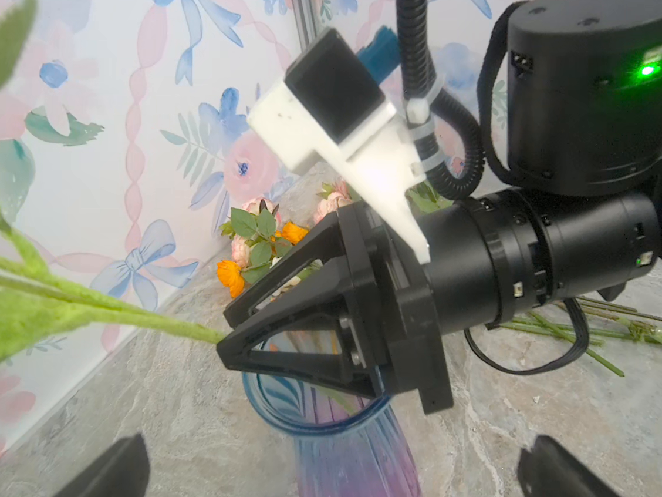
From this vantage point, how far off is the surface at (652, 154)? Approx. 142 millimetres
I'm trying to figure out if the surface at (653, 92) or the surface at (254, 308) is closer to the camera. Which? The surface at (653, 92)
Report the depth value at the surface at (427, 123). Approx. 139 millimetres
Out of the surface at (66, 236) and the surface at (456, 60), which one is the farther away? The surface at (456, 60)
Can you tell how far the surface at (302, 305) is from the camera? Approx. 174 millimetres
Straight-line distance, the surface at (456, 60) to the surface at (652, 154)? Approx. 627 millimetres
How far do you reckon the surface at (254, 308) is from the surface at (66, 236)? Approx. 438 millimetres
